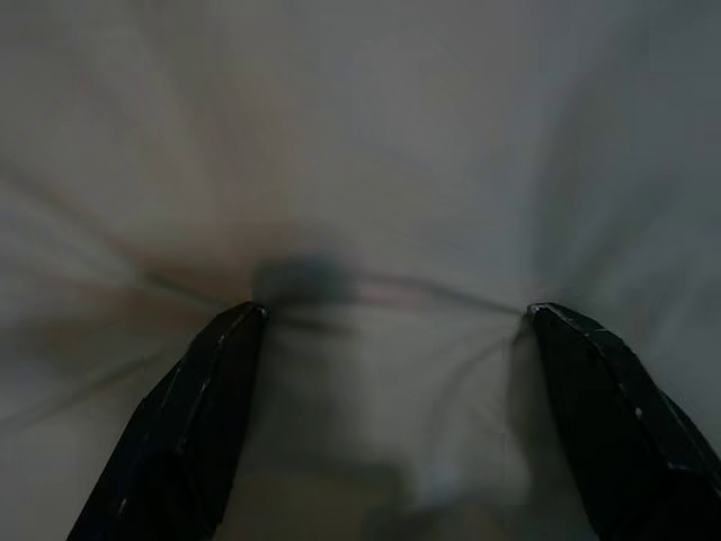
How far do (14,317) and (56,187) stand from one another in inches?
1.12

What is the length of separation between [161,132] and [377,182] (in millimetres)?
44

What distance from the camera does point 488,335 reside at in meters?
0.107

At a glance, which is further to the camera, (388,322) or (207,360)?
(388,322)

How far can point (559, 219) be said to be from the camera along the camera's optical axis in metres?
0.103

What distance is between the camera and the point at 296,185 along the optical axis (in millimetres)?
97

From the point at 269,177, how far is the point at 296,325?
3.4 centimetres

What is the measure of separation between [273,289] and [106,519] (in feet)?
0.177

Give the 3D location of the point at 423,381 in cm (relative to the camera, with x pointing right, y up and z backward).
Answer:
(1.3, -2.6, -10.5)

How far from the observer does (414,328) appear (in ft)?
0.345

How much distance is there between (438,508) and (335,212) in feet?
0.226

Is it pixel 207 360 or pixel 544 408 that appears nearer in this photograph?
pixel 207 360

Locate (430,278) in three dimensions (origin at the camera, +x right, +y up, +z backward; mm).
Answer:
(15, -2, -102)

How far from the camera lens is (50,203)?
3.48 inches

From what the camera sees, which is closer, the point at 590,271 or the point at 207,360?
the point at 207,360

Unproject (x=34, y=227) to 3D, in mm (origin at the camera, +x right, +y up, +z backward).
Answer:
(-65, 8, -89)

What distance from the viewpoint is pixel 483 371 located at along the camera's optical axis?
10.7 cm

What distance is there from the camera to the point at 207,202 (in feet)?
0.315

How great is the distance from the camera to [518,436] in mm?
105

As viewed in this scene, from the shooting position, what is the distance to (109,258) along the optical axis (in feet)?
0.312
